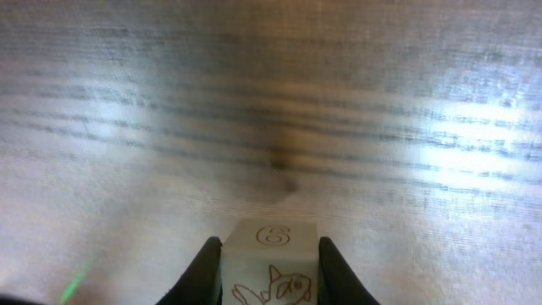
1. Using depth, how far is the surface at (380, 165) from the surface at (468, 200) in cm? A rough figure will do.
4
2. Depth estimate for the surface at (514, 249), please. Report lengths in cm. A rough figure will do.
11
3. If you stretched a string from the surface at (283, 85) straight to the surface at (514, 249), how long would it be in cm? A rough figure will do.
12
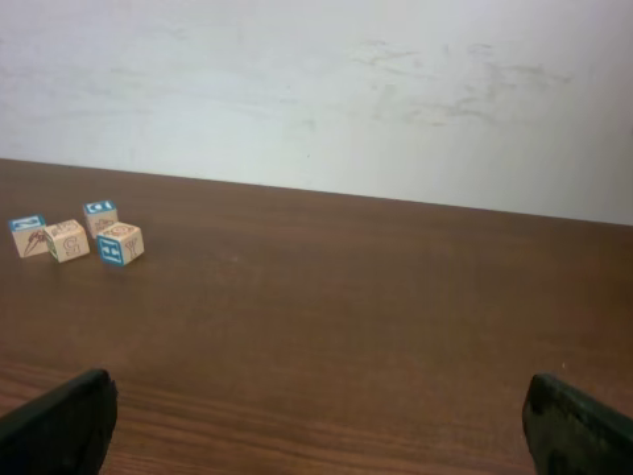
4. Using depth, how far is the surface at (571, 157) from the surface at (445, 136) in cm? A rough figure will do.
17
5. Depth estimate for the surface at (445, 136), please. Report lengths in cm. A rough figure will do.
58
6. If you stretched a string from the surface at (558, 132) straight to the surface at (305, 437), how long would it be in cm? A rough figure will do.
50
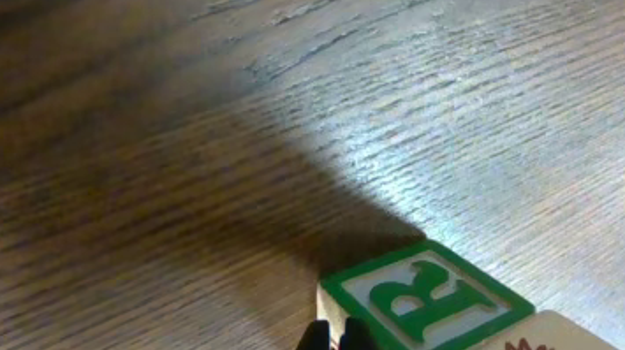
7. Using depth, how far is the surface at (242, 34) from the surface at (358, 226) in cm? A rough figure will do.
5
8. Depth estimate for the surface at (493, 241), please. Report lengths in cm. A rough figure will do.
14
9. If you stretched a string from the surface at (189, 226) straight to the surface at (384, 95), how long would it be in cm? A rough figure will do.
4
